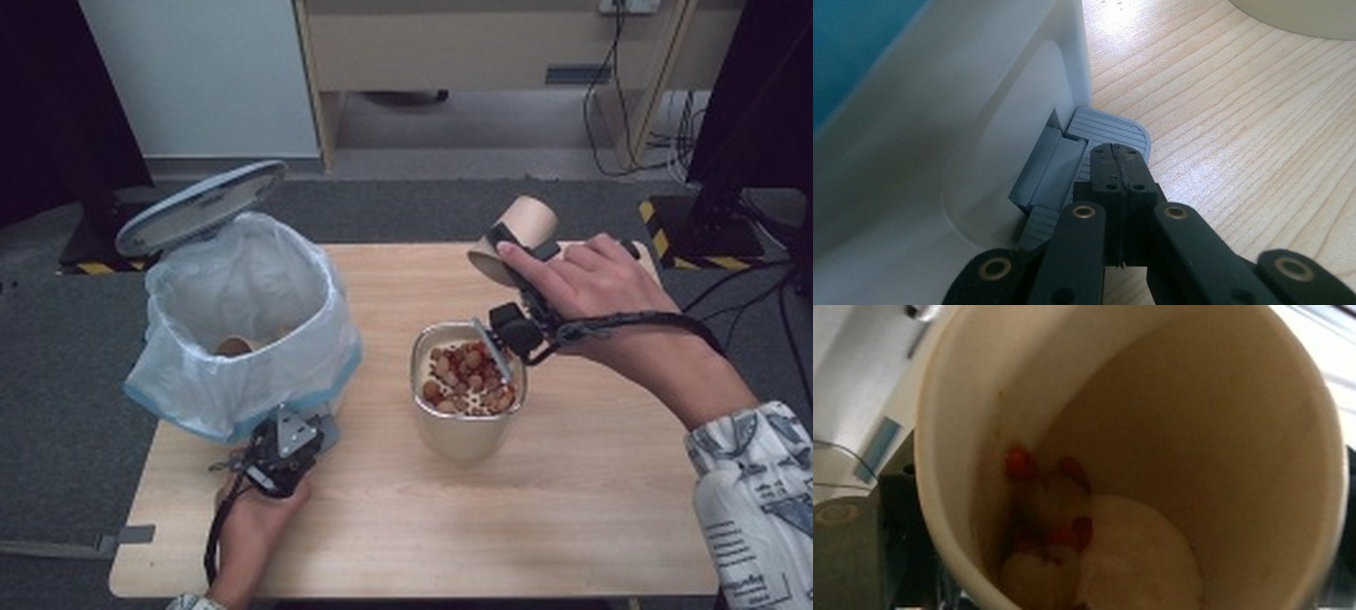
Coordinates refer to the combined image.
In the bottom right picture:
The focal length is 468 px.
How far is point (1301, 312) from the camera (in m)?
1.40
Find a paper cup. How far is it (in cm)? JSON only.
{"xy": [1131, 450], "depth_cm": 13.9}
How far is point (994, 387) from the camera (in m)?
0.10
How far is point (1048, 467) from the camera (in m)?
0.14
